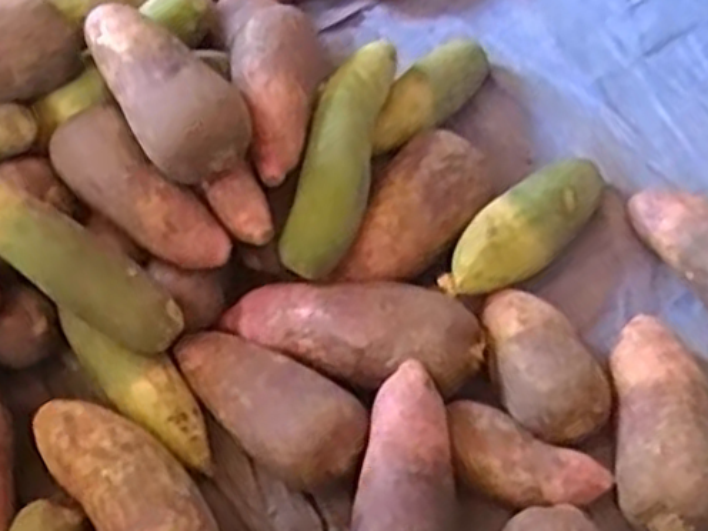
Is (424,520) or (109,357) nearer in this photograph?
(424,520)

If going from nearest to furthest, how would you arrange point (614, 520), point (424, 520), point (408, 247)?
point (424, 520) < point (614, 520) < point (408, 247)

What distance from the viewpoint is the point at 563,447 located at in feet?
2.286

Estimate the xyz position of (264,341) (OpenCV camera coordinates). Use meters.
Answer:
(-0.068, 0.058, 0.739)

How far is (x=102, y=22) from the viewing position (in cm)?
72.1

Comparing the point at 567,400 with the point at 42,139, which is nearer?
the point at 567,400

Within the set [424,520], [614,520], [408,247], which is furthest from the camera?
[408,247]

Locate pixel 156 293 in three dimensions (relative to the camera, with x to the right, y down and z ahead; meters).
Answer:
(-0.147, 0.021, 0.716)

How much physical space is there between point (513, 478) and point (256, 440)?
0.595 feet

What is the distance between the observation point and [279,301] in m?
0.743

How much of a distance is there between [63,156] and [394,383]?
298 mm

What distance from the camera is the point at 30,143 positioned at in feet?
2.437

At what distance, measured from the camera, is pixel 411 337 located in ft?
2.344

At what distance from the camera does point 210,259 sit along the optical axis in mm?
738

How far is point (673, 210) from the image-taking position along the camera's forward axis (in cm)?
77.2

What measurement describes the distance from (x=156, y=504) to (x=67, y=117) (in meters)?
0.316

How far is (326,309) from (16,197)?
24.0 cm

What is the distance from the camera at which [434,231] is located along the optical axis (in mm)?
775

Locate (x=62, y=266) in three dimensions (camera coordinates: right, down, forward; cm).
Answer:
(-21.3, 0.1, 70.0)

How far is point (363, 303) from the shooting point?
0.731m

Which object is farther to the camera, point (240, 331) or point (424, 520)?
point (240, 331)

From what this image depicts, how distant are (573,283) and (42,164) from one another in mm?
439

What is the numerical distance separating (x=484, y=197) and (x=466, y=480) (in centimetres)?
23.7
